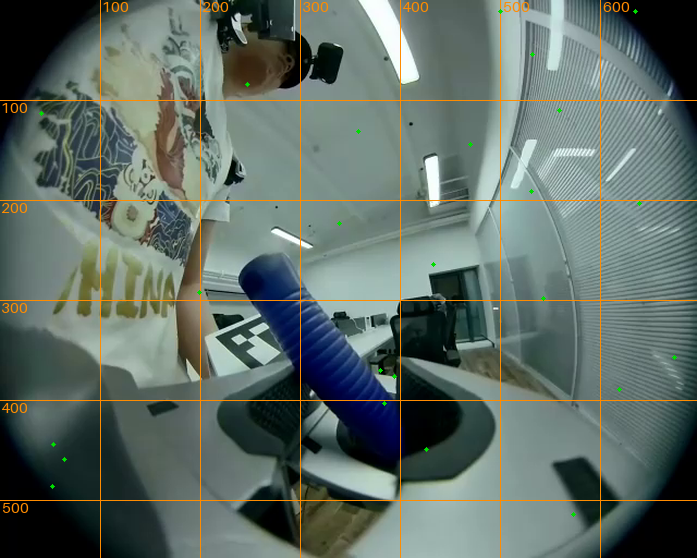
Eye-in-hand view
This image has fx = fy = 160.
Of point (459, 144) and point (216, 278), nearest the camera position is point (459, 144).
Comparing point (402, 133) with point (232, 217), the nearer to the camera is point (402, 133).
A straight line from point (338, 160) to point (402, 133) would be 1.2 metres long.
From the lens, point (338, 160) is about 2.5 metres away.
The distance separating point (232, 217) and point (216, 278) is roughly 1.6 metres.
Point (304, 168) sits 2.6 metres from the camera.
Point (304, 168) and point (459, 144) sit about 2.8 metres from each other.
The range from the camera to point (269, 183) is 2.8 metres.
